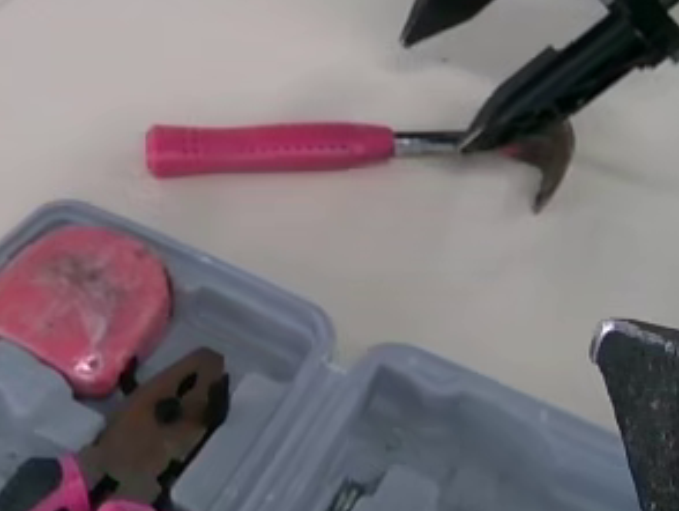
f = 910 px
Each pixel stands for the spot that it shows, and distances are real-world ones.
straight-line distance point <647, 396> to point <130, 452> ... 7.2 inches
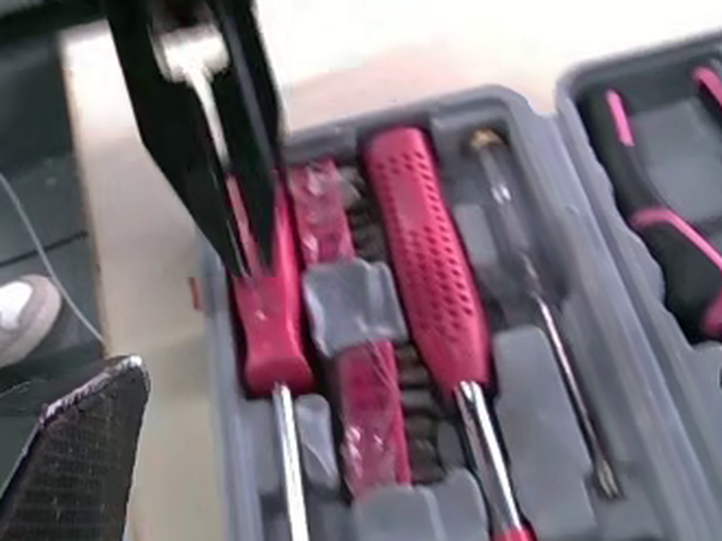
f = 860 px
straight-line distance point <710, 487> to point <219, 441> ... 5.2 inches
